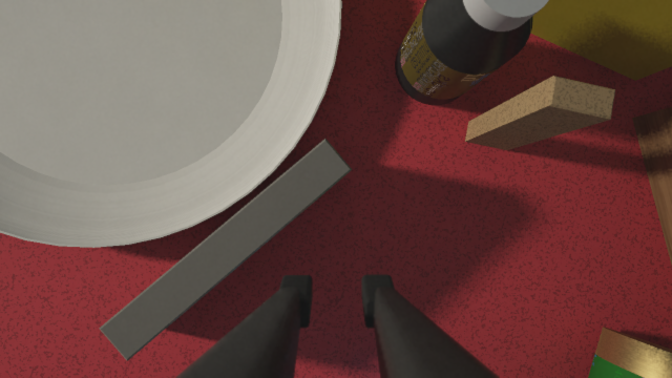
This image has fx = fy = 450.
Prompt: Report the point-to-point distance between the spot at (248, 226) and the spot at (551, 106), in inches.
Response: 5.3 inches

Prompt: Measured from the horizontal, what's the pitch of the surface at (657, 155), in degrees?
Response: 90°

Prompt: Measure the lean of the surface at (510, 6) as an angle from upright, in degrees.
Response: 90°

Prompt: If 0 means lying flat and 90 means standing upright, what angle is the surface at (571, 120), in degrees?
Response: 90°

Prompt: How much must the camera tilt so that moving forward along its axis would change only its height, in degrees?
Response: 5°

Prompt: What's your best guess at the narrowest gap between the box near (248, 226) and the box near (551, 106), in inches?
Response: 2.9 inches

